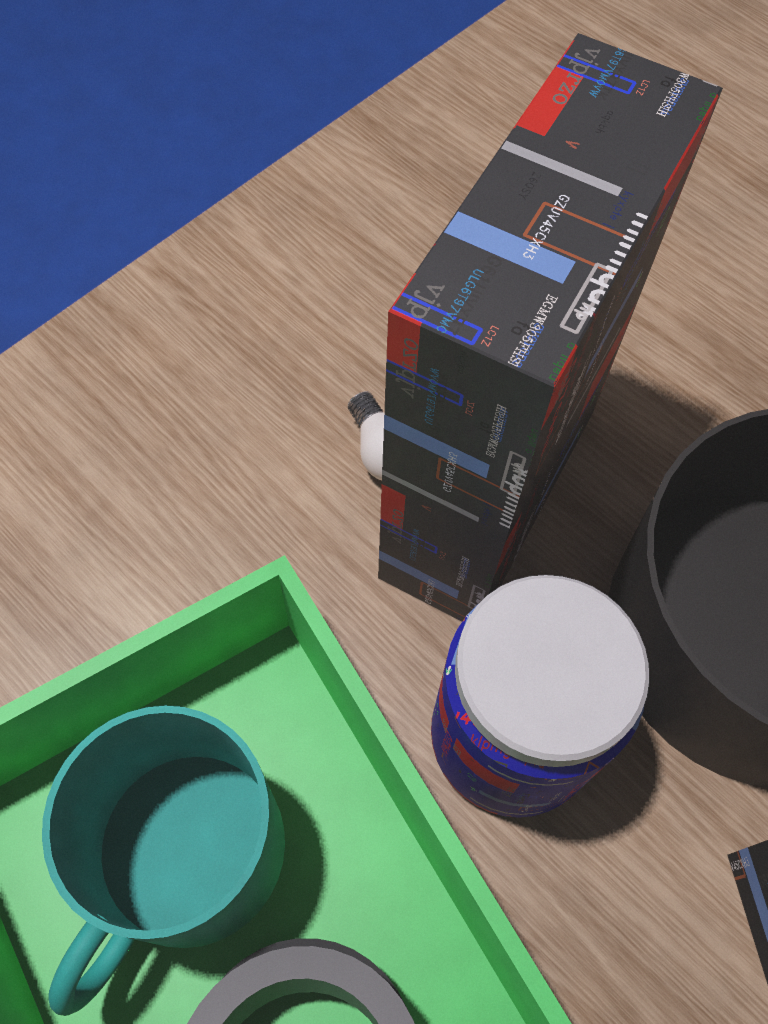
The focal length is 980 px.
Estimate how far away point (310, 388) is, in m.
0.596
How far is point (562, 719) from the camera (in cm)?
38.5
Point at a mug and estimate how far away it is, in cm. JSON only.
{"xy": [157, 841], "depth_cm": 47.4}
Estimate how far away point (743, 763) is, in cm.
46.9
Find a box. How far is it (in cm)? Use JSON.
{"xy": [526, 316], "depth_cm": 32.8}
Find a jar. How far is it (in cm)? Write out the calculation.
Pixel: (537, 694)
Endpoints: (462, 623), (605, 765)
Apparent size = sqrt((605 - 462)**2 + (765 - 623)**2) = 202 px
True size ~ 8.1 cm
Distance from the camera = focal length * true size / apparent size = 980 * 8.1 / 202 = 39.3 cm
